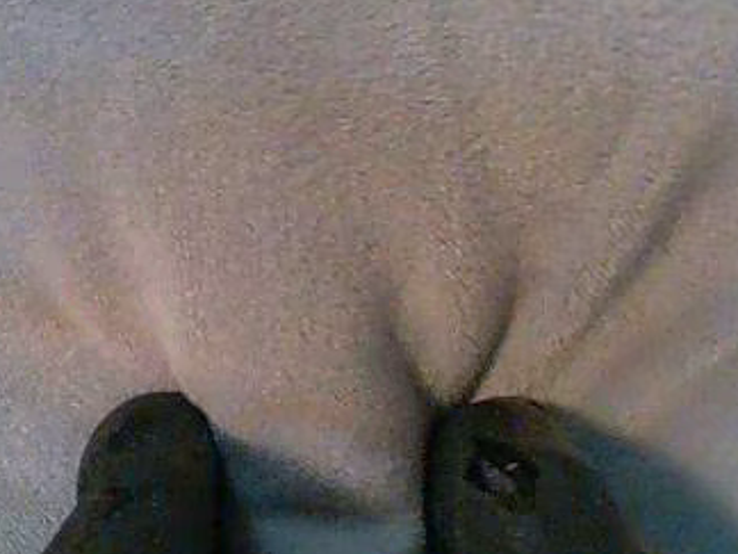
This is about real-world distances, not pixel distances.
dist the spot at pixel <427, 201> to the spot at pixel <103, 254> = 3.2 cm
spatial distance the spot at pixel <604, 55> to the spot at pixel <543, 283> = 2.1 cm
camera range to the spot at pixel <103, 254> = 9.0 cm
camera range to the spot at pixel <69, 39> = 8.5 cm
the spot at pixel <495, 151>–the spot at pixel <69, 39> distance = 4.0 cm
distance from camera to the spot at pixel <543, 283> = 8.9 cm
